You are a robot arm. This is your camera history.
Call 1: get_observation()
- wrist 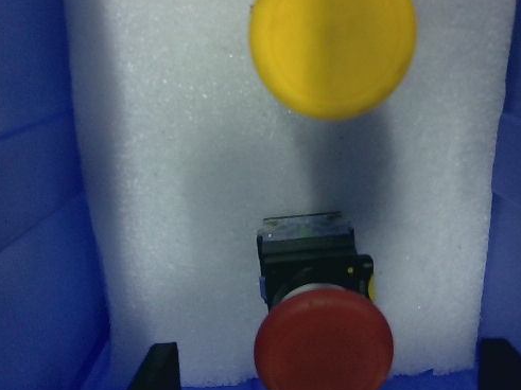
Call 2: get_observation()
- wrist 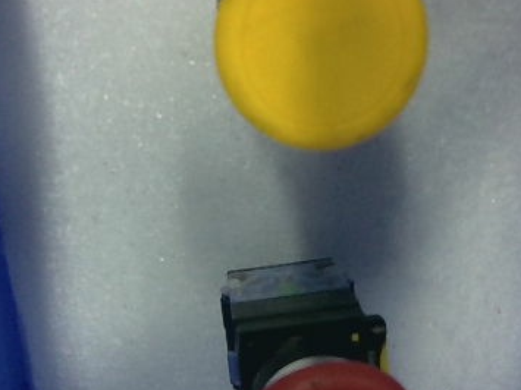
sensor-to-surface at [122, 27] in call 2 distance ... 0.192 m.
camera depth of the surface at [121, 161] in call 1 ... 0.195 m.
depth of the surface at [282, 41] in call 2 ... 0.119 m.
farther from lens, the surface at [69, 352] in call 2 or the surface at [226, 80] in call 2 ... The surface at [69, 352] in call 2.
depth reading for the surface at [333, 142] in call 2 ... 0.126 m.
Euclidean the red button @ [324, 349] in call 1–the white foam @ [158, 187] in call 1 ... 0.098 m.
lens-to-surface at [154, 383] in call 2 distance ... 0.218 m.
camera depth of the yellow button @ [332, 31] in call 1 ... 0.107 m.
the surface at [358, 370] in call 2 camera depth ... 0.137 m.
